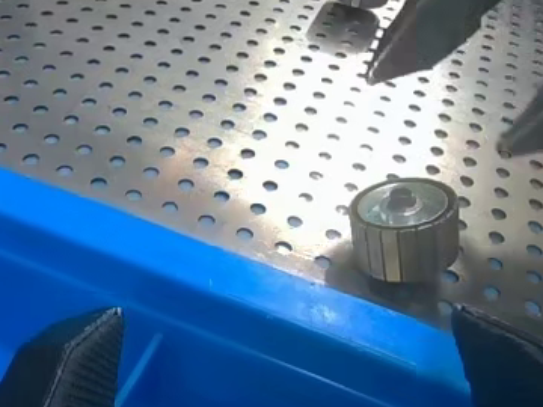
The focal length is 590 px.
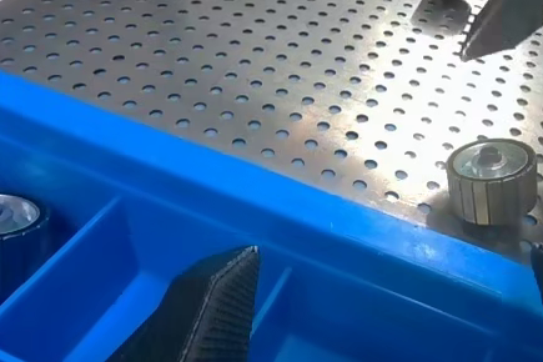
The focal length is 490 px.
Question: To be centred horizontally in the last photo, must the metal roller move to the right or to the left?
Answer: left

